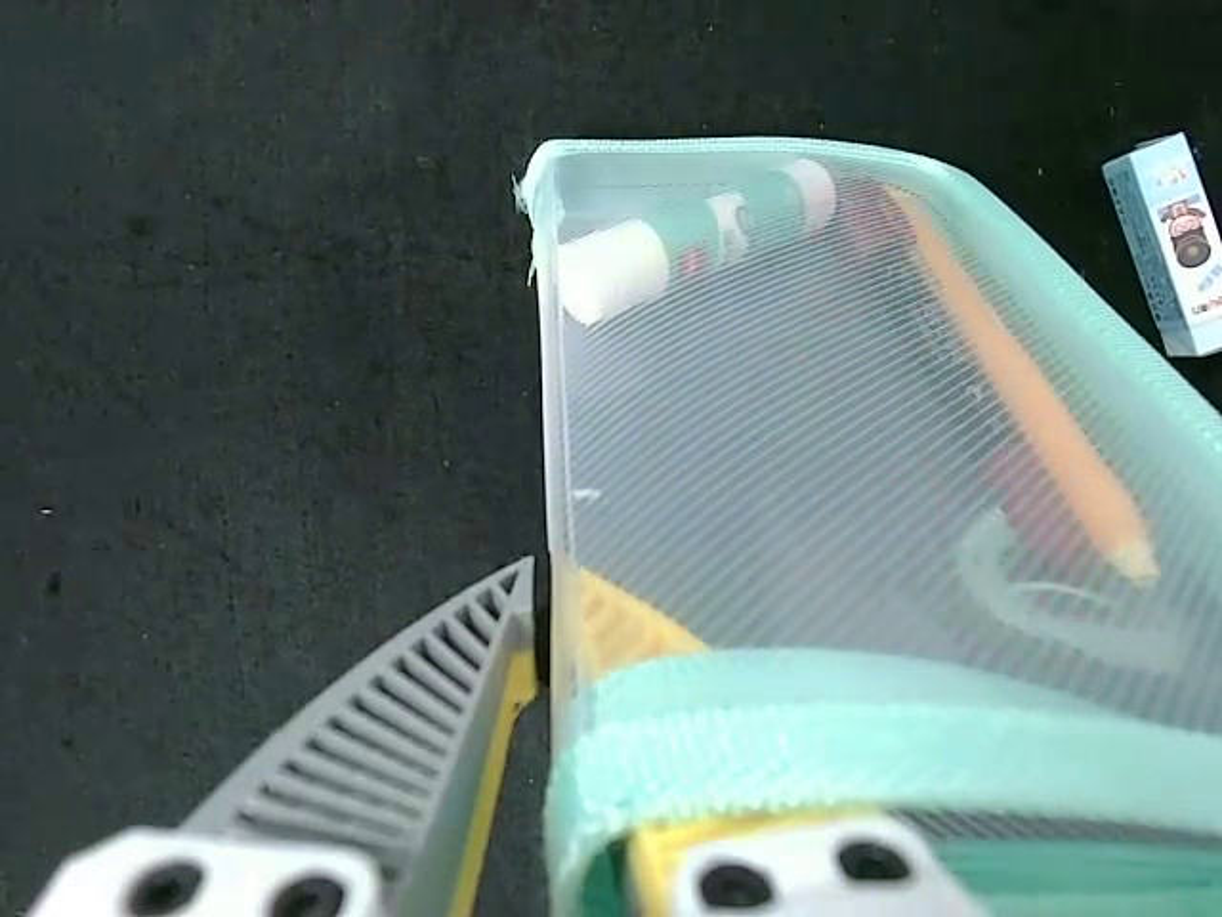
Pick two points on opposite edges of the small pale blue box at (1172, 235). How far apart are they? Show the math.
Real size ≈ 6.1 cm
Opposite edges: (1141, 145), (1213, 353)
Apparent size = √((1213 - 1141)² + (353 - 145)²) = 220 px
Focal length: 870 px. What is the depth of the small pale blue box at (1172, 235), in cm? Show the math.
Distance = focal length · real size / apparent size = 870 · 6.1 / 220 = 24.1 cm
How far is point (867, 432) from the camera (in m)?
0.213
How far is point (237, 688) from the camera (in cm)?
29.0
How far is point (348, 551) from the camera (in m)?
0.282
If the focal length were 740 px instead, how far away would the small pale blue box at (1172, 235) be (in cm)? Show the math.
Distance = focal length · real size / apparent size = 740 · 6.1 / 220 = 20.5 cm
